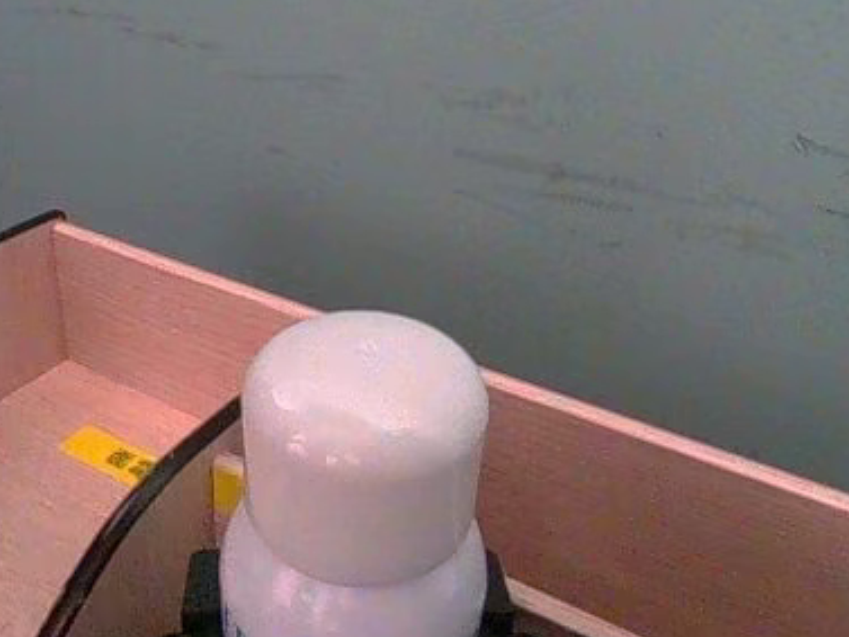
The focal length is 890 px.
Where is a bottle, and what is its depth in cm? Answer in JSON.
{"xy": [350, 561], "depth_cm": 11.7}
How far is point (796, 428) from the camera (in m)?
0.265
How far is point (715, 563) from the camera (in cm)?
20.7
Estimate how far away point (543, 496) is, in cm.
22.6
